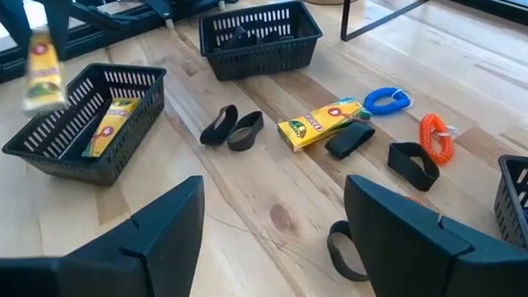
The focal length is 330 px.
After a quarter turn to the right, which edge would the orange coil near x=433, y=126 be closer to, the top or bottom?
bottom
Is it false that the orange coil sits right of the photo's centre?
no
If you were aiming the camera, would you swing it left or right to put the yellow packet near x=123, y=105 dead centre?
left
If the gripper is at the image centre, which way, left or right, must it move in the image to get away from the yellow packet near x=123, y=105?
right
